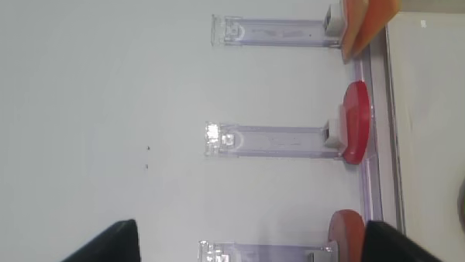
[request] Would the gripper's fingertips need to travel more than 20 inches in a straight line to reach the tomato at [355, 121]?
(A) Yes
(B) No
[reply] B
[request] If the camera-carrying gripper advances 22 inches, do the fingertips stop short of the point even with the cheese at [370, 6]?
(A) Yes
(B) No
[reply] B
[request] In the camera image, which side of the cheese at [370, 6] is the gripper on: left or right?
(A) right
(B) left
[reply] B
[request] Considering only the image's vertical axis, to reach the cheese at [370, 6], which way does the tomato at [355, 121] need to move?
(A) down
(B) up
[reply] B
